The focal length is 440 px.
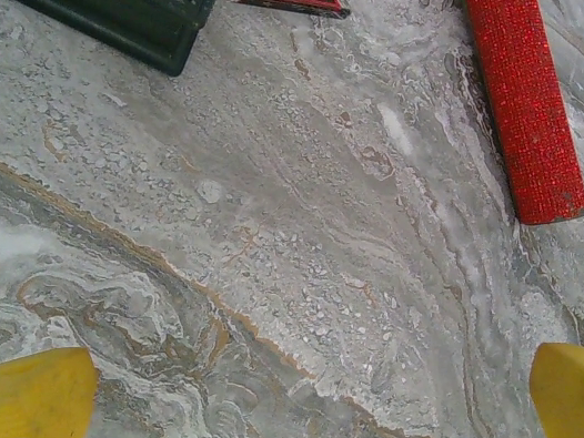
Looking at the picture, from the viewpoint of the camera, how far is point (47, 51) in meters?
0.17

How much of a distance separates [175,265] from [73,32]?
4.05 inches

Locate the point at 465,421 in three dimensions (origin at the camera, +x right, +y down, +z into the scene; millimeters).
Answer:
(95, 111, 236)

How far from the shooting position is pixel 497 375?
9.91 inches

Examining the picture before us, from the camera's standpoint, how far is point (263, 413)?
18.7cm

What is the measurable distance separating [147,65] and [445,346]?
20.6 cm

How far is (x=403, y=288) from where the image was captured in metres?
0.23

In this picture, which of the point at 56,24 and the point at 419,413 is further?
the point at 419,413

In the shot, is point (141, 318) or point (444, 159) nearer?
point (141, 318)

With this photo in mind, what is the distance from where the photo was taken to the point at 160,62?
182 mm

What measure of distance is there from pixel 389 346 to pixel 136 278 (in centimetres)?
12.7

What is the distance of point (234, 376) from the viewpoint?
0.604ft

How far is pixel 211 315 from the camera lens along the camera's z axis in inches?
7.22

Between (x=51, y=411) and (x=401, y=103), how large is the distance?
0.732ft

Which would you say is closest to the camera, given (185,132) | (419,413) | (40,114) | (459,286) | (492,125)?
(40,114)

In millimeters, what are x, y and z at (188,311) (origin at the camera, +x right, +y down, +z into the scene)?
(-42, 37, 179)

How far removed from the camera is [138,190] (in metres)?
0.18

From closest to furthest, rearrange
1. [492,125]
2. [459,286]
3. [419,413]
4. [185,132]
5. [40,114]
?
[40,114] < [185,132] < [419,413] < [459,286] < [492,125]

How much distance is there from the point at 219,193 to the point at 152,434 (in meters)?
0.10

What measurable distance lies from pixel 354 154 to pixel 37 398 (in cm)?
18.2

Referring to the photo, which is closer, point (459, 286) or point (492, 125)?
point (459, 286)

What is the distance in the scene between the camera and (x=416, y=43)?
0.857ft

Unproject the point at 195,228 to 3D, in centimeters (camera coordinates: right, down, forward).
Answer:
(-4.1, 0.4, 18.6)
